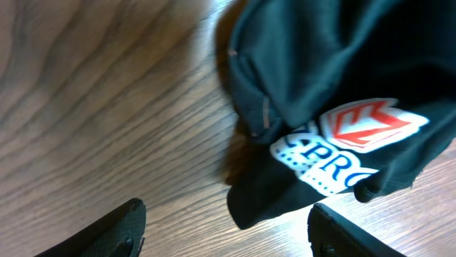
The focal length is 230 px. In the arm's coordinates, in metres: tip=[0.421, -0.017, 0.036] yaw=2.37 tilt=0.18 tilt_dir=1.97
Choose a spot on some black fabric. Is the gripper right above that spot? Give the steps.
Black fabric: pixel (330, 53)
Where the gripper would land: (214, 148)
Gap right in the image ≈ 0.035 m
Gap up in the image ≈ 0.060 m
Image right, in the arm's axes = (cos(yaw), sin(yaw)) = (cos(2.37), sin(2.37)) = (-0.717, 0.697)
Image up, in the arm's axes = (-sin(yaw), cos(yaw)) = (-0.697, -0.717)
Move = gap right * image right + gap up * image up = 0.035 * (-0.717, 0.697) + 0.060 * (-0.697, -0.717) = (-0.067, -0.019) m
New position = tip + move = (0.421, -0.017) + (-0.067, -0.019) = (0.354, -0.036) m
Distance to move = sqrt((-0.067)^2 + (-0.019)^2) = 0.070 m
Lined up (within 0.02 m)? 0.070 >= 0.02, so no
